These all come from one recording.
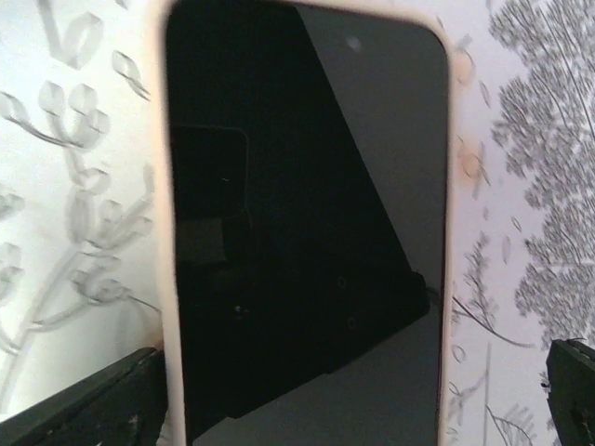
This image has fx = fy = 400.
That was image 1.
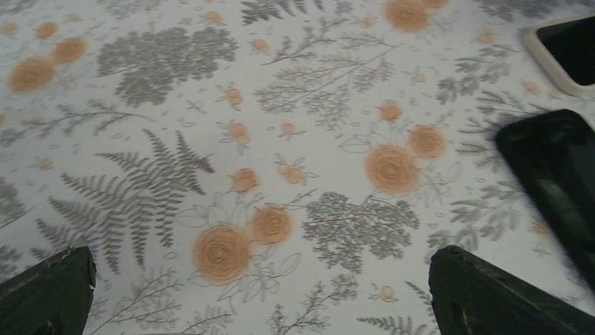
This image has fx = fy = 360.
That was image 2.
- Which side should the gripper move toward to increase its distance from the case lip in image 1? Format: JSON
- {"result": "right"}
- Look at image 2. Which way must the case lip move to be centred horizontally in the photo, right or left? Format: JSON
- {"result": "left"}
